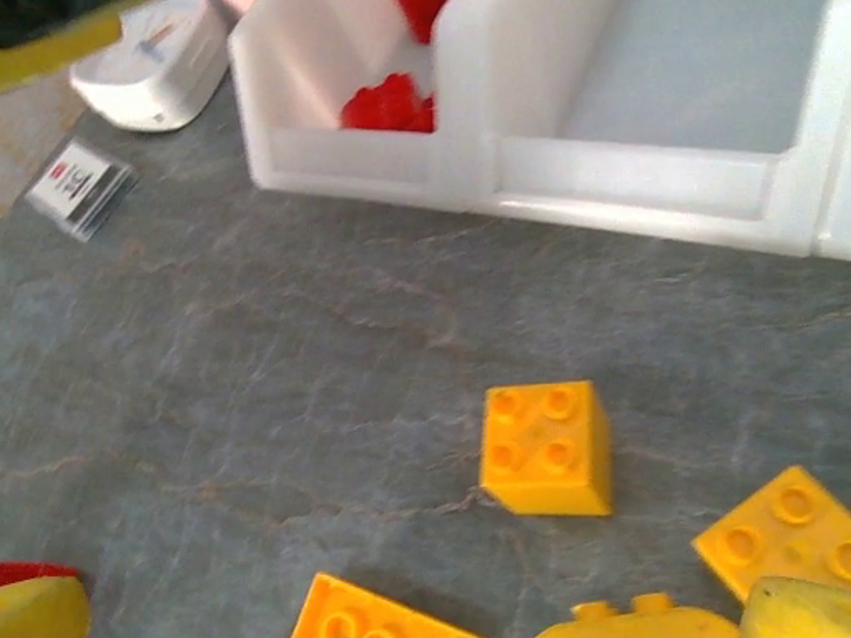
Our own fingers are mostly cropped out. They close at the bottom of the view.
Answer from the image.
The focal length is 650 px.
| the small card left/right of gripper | left |
